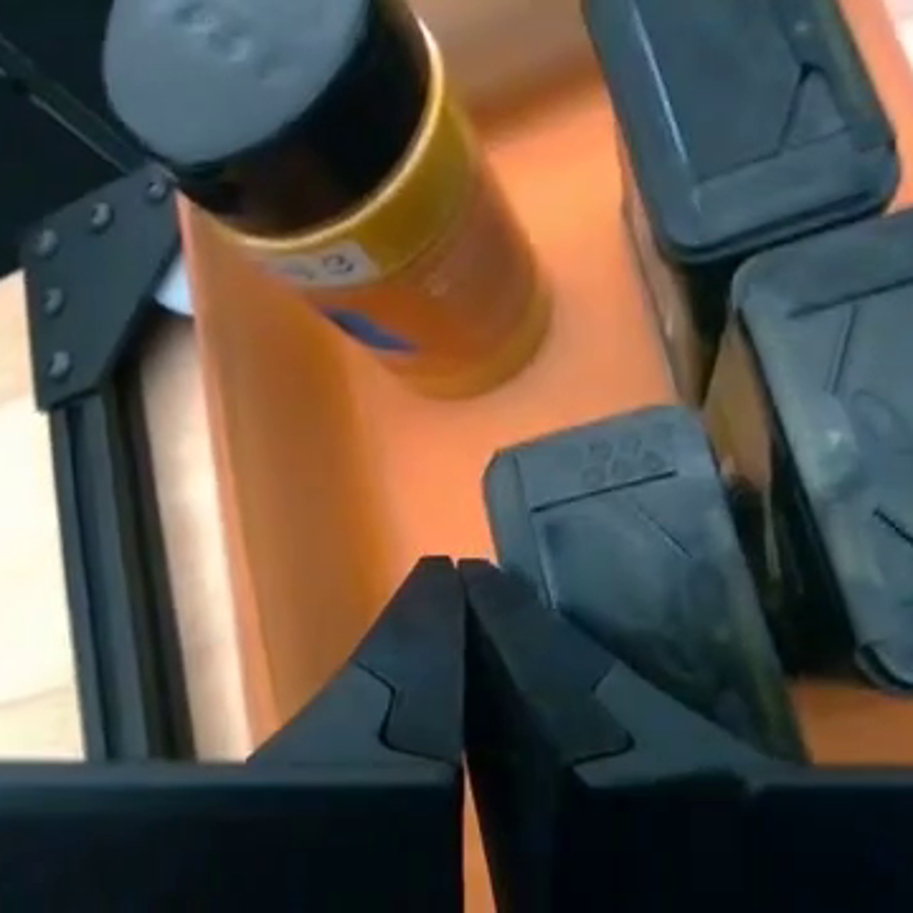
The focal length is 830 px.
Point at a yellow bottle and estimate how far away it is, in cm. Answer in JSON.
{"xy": [280, 97], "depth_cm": 10.6}
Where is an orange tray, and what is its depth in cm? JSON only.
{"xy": [353, 457], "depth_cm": 20.4}
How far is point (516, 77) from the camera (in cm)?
19.7
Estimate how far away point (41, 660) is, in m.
0.239
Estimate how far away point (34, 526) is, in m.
0.250
